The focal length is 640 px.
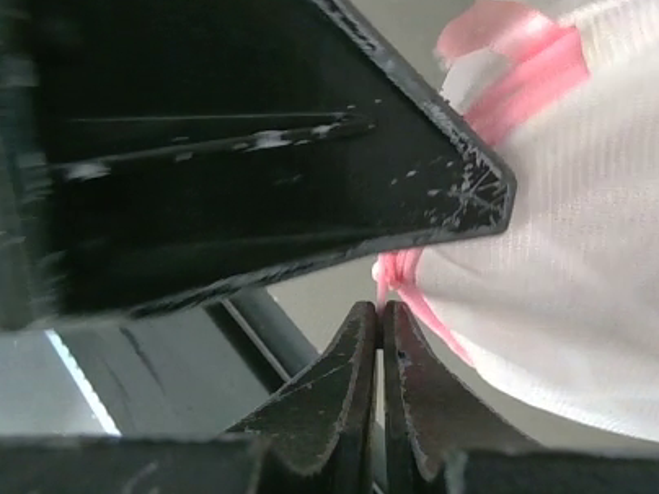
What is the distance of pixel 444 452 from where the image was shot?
6.9cm

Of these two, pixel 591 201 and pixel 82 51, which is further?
pixel 591 201

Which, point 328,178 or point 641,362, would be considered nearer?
point 328,178

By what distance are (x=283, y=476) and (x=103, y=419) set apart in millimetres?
437

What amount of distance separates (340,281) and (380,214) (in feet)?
0.68

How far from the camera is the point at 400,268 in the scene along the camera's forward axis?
144 mm

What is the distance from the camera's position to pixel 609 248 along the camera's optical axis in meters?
0.15

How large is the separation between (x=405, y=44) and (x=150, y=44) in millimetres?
217

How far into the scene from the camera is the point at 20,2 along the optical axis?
0.251ft

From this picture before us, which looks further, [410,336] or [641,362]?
[641,362]

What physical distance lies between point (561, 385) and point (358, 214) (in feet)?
0.28

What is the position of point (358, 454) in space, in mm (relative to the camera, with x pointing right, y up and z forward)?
(3, -23, 71)

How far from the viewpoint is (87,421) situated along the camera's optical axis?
45.0 cm

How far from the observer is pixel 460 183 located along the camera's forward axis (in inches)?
4.50

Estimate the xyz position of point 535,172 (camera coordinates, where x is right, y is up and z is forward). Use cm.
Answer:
(4.9, 1.8, 14.8)

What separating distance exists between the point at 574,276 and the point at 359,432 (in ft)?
0.32

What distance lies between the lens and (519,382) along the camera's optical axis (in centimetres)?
15.6

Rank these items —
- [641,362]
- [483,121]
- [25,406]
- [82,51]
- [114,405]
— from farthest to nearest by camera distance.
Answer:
[25,406], [114,405], [641,362], [483,121], [82,51]

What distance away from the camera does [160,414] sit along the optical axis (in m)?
0.40

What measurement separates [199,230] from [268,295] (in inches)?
9.95

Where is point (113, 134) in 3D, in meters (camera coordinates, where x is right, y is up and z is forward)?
(-0.029, 0.015, 0.088)

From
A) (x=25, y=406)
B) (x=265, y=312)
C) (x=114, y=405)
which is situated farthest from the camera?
(x=25, y=406)

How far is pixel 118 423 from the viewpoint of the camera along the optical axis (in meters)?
0.42
